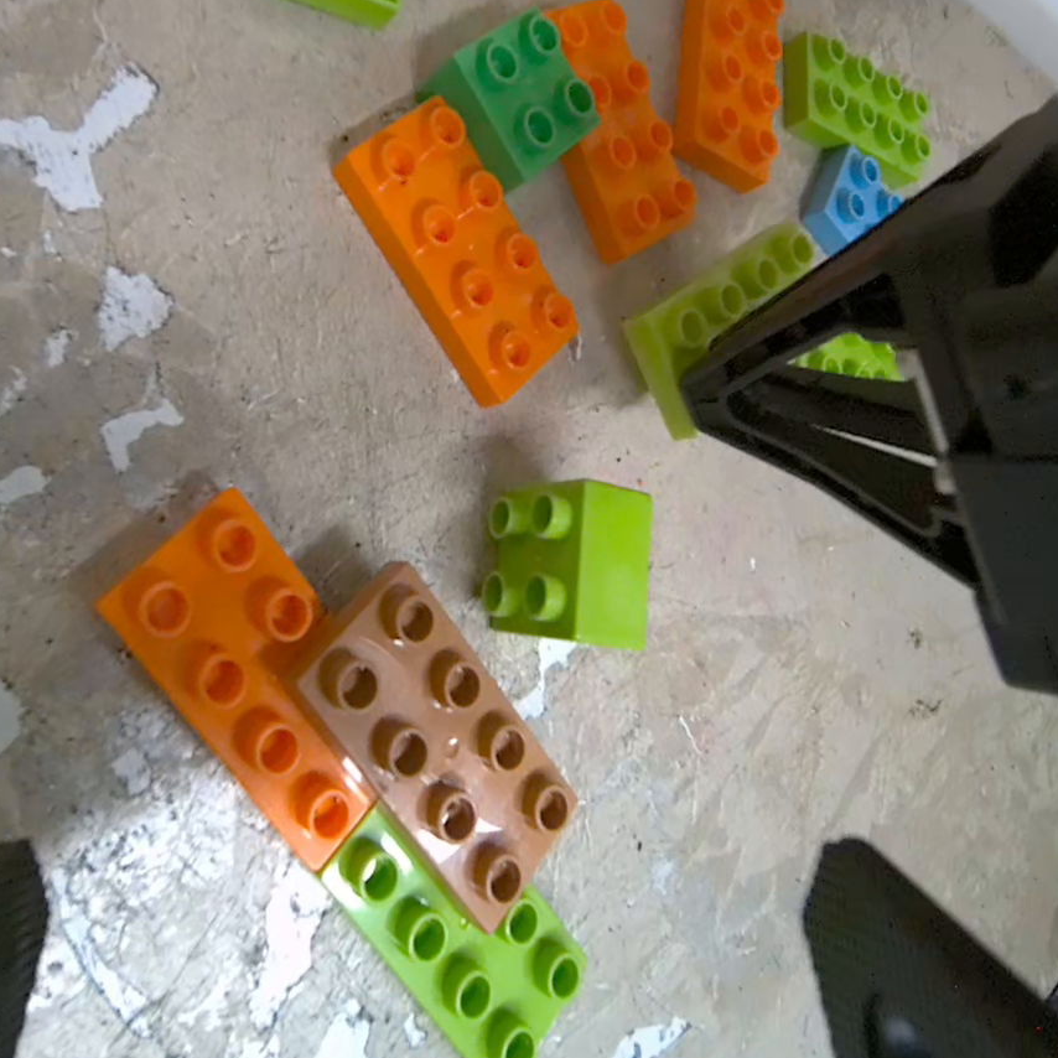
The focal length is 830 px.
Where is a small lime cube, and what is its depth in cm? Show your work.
Position in the image: (574, 566)
Edge pixels: (493, 553), (649, 569)
Size in the image = sqrt((649 - 493)^2 + (569 - 553)^2) = 157 px
Actual size ≈ 3.5 cm
Depth = focal length * actual size / size in the image = 830 * 3.5 / 157 = 18.5 cm
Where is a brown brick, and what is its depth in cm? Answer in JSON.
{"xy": [437, 746], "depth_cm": 16.3}
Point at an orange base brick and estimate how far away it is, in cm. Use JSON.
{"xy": [217, 647], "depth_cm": 15.2}
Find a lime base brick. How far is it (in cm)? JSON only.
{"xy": [475, 976], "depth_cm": 16.7}
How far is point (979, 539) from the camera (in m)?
0.112
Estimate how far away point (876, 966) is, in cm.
8.4
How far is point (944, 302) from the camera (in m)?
0.122
